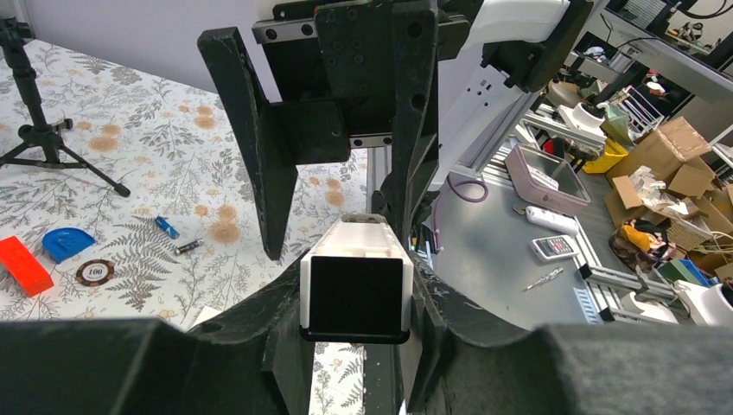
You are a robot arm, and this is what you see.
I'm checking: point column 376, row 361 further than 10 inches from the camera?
Yes.
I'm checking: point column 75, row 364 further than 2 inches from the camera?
No.
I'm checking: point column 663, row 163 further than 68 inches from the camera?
Yes.
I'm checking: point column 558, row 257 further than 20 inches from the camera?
Yes.
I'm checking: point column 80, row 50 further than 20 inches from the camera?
Yes.
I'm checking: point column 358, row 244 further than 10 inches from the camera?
No.
